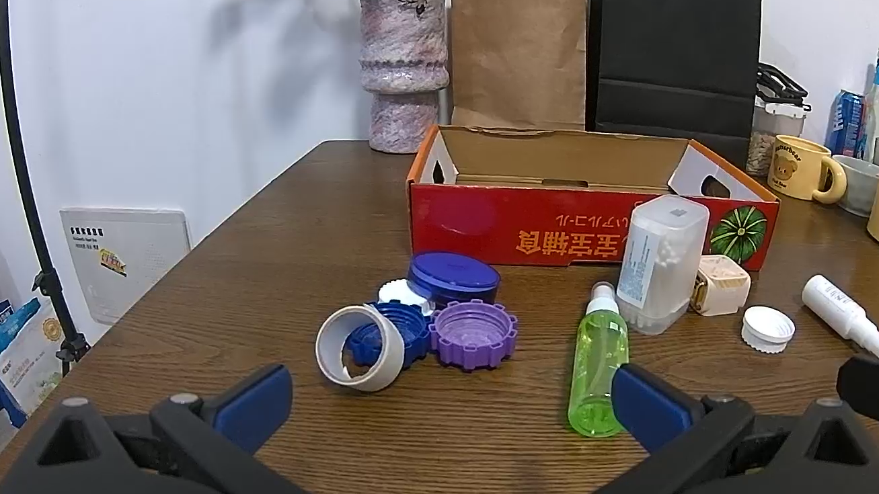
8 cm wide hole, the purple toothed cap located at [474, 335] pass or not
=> yes
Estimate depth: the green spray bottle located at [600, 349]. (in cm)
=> roughly 26.7 cm
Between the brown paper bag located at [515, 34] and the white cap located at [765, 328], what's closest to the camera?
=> the white cap
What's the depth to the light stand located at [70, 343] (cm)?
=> roughly 67.7 cm
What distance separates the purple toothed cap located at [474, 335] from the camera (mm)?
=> roughly 300 mm
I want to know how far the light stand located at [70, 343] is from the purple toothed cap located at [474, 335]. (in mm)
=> roughly 787 mm
